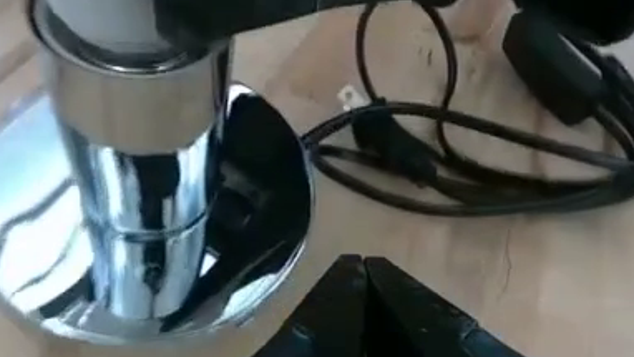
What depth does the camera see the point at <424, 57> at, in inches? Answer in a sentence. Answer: The point at <424, 57> sits about 11.5 inches away.
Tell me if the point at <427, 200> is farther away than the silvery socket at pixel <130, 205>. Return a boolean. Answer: True
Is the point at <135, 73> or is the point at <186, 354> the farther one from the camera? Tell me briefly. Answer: The point at <186, 354>, I'd say.
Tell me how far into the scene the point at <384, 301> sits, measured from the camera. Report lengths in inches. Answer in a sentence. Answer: It's 3.2 inches away.
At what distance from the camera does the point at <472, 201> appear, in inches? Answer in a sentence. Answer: The point at <472, 201> sits about 8.9 inches away.
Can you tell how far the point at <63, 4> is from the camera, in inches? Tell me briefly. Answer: 3.5 inches, roughly.
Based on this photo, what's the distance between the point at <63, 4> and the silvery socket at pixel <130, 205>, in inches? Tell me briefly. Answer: Just about 2.2 inches.
